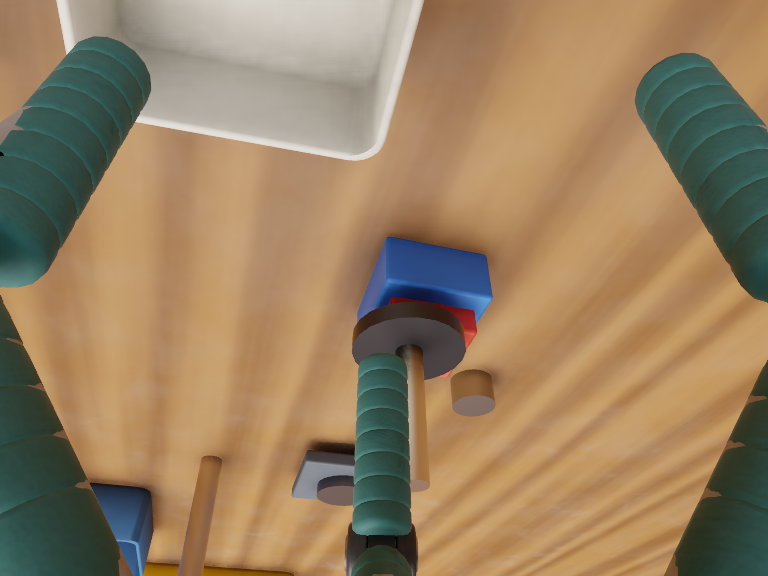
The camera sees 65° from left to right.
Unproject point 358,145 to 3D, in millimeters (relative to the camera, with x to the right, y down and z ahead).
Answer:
(-8, -45, 189)

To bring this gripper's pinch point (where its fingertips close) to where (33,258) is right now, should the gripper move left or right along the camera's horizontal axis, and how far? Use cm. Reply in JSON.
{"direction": "left", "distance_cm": 4.4}

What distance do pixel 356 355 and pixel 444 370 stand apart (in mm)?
42

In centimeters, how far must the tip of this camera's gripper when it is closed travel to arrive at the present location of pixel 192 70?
10.6

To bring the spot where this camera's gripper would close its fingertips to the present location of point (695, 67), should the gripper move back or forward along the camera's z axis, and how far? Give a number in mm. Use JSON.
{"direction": "back", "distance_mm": 30}

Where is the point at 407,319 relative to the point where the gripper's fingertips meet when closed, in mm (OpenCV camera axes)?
(8, 31, 115)

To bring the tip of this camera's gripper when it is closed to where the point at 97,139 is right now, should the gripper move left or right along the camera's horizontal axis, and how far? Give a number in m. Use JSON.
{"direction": "left", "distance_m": 0.043}

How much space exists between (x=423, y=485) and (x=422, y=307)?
70 millimetres

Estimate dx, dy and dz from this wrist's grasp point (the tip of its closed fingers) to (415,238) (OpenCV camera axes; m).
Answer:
(0.013, -0.005, 0.149)

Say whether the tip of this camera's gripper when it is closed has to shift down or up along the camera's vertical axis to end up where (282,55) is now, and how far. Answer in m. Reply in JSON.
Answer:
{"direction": "up", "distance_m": 0.061}

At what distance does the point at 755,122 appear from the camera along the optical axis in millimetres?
87

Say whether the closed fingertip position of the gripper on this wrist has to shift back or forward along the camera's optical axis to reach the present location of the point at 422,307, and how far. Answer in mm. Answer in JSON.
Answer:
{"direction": "forward", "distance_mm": 118}

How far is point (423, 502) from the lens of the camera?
531 mm

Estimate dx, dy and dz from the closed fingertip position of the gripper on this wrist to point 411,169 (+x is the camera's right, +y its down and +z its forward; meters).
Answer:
(0.010, -0.031, 0.118)

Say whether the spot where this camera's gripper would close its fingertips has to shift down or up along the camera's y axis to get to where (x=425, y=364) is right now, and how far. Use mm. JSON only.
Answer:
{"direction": "down", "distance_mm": 53}

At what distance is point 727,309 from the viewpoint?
0.320 metres

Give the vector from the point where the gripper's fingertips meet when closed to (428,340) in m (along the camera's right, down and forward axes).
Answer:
(0.018, 0.041, 0.127)

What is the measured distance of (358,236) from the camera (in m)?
0.277

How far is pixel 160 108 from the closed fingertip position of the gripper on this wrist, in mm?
92

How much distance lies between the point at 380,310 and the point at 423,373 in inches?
1.28
